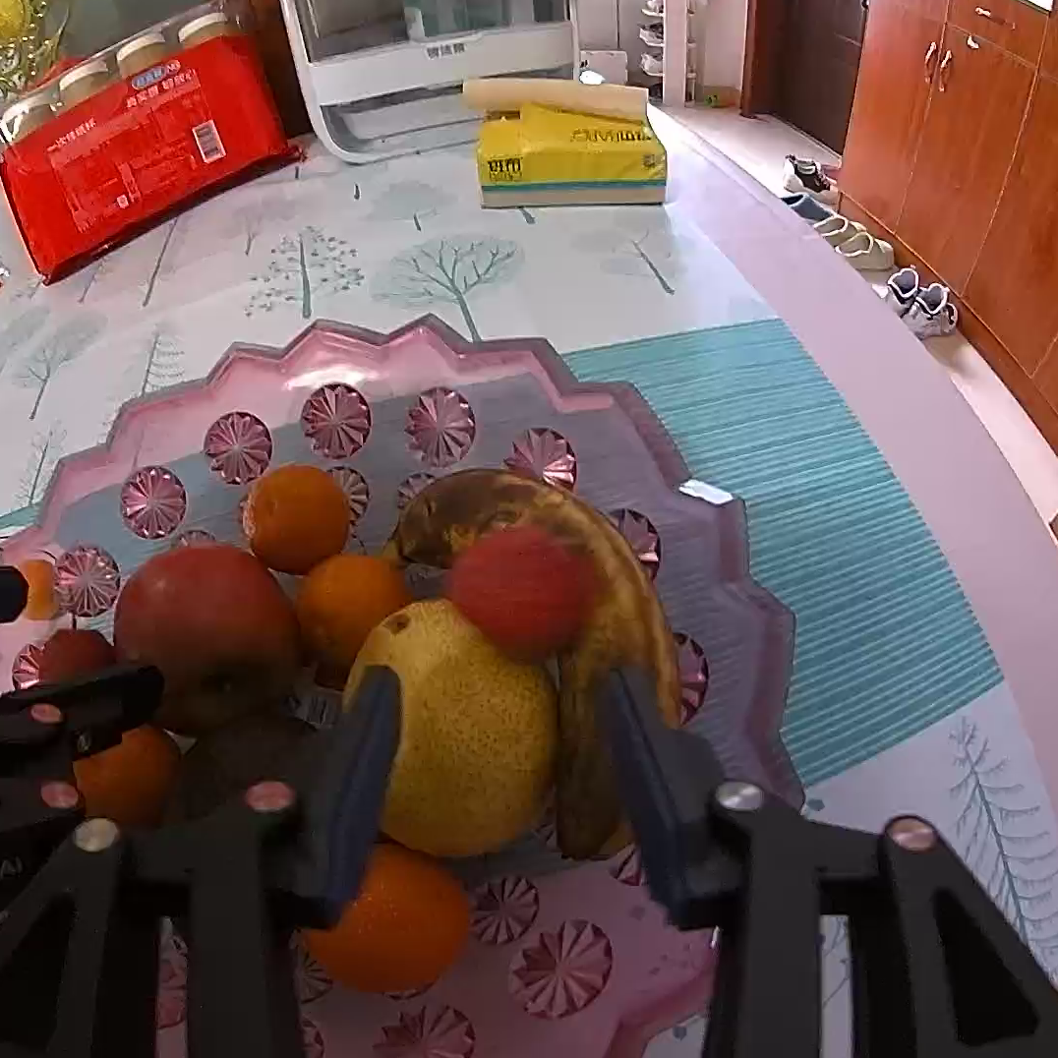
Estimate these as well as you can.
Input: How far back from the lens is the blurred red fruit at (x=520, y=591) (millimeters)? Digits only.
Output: 144
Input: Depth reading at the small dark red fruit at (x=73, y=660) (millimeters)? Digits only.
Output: 158
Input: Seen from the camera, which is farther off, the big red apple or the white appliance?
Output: white appliance
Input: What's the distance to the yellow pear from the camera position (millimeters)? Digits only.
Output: 134
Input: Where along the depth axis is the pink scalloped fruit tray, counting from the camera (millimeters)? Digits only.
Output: 152
